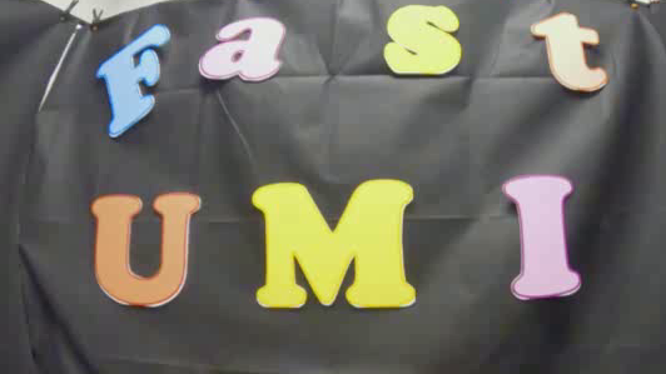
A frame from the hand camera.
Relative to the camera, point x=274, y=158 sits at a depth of 84.5 centimetres.
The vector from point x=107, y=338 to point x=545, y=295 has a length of 102.0 centimetres.
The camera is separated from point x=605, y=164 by 75.5 centimetres.
